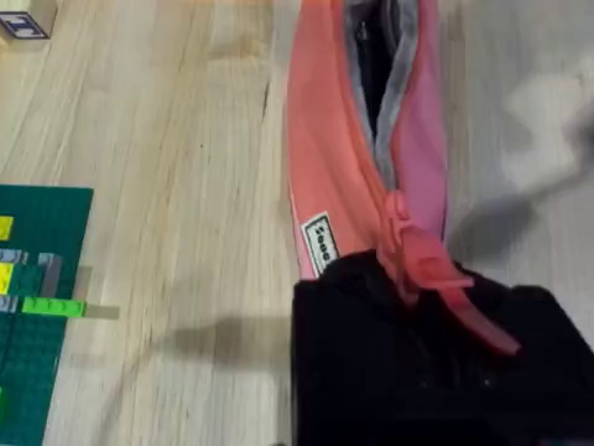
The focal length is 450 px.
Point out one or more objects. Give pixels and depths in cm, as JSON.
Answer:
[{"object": "pouch", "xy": [337, 149], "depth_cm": 20.1}, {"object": "small white label", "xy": [317, 243], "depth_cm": 21.1}]

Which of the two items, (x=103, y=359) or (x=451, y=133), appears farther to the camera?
(x=451, y=133)

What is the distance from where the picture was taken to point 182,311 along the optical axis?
0.905ft

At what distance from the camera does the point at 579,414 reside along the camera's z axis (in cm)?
10.4

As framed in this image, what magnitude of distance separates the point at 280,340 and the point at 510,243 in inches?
5.95

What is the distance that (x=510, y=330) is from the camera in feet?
0.479

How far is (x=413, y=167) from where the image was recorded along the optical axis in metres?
0.196

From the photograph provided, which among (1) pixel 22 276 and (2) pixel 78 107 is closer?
(1) pixel 22 276

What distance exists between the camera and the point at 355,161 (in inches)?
7.69

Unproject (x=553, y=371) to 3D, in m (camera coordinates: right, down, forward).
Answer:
(0.073, 0.042, 0.130)

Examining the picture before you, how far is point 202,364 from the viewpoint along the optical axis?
10.47 inches

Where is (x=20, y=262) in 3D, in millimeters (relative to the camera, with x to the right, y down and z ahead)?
(-147, 21, 234)

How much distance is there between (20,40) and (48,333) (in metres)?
0.230

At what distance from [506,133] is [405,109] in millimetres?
135

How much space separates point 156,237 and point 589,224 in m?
0.269

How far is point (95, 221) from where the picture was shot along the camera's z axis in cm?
29.7

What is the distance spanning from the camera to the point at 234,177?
0.300 meters
